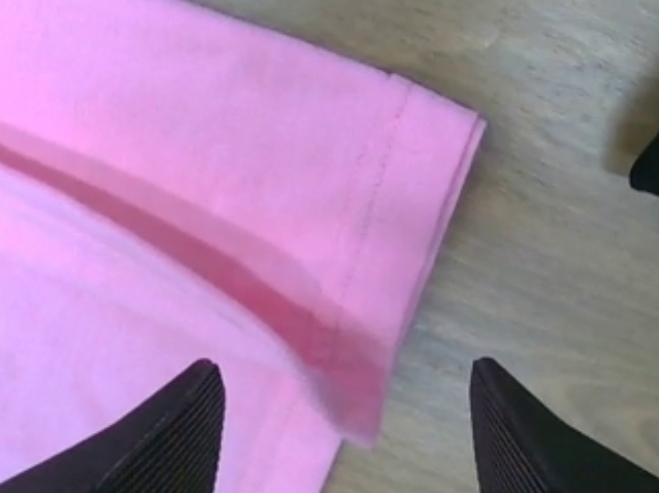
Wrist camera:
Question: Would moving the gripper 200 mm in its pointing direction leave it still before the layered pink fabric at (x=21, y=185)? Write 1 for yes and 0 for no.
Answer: 0

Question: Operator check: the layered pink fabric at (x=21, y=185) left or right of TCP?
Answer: Left

